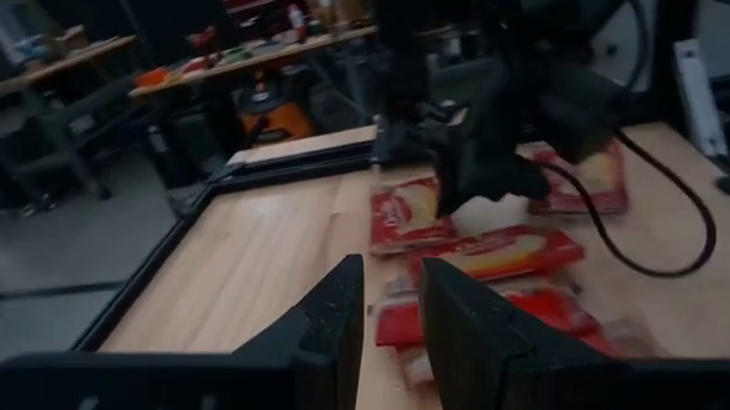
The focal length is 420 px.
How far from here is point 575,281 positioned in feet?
1.287

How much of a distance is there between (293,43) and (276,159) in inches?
97.74

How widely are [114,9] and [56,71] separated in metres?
1.195

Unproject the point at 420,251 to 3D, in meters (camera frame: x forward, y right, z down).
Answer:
(0.473, 0.061, 0.052)

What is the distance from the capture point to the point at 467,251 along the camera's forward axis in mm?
431

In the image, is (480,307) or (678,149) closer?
(480,307)

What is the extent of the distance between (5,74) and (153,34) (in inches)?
52.17

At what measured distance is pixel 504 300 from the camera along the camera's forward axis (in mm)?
78

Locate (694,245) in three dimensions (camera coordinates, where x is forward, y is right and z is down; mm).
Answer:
(396, 311, 38)

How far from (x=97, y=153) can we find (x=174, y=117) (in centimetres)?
163.4

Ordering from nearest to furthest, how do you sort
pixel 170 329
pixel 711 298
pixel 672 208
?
1. pixel 711 298
2. pixel 672 208
3. pixel 170 329

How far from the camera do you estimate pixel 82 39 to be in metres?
3.889

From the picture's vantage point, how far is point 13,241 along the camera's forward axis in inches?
127.15

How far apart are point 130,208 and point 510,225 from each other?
3.356 metres

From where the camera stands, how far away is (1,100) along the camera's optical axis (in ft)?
10.805

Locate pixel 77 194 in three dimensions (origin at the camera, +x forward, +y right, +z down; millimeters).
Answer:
(3772, -2645, -95)

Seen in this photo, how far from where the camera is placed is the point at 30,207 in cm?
365.3

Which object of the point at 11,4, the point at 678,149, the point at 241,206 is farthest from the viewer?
the point at 11,4

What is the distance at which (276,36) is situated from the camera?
325.8 cm

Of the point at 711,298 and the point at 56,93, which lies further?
the point at 56,93

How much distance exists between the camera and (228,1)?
4058mm

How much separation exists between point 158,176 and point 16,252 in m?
1.127
